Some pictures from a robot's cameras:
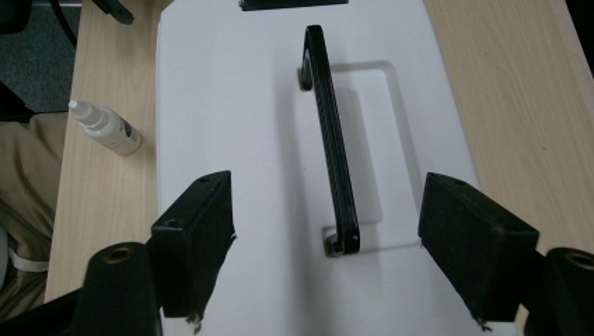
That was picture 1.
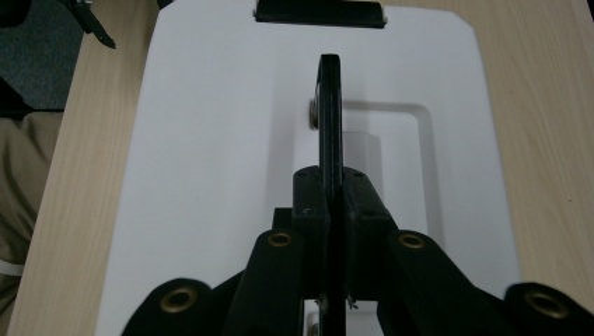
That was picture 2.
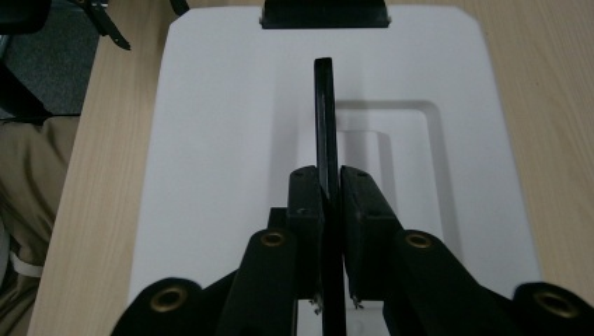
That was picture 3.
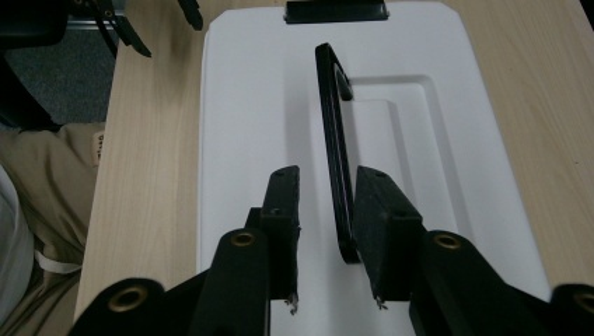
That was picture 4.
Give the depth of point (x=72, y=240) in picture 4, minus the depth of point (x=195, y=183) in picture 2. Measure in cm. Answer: 26.7 cm
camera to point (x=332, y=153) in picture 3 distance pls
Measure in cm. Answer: 9.9 cm
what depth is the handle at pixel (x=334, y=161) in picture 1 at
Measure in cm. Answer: 13.5 cm
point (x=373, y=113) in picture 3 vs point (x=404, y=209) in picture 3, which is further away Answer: Point (x=373, y=113) in picture 3
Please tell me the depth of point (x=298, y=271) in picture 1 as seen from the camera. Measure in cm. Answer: 15.2 cm
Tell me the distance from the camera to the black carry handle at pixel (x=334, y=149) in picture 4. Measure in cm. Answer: 14.2 cm
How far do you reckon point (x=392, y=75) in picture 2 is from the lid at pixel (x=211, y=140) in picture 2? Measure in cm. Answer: 10.0 cm
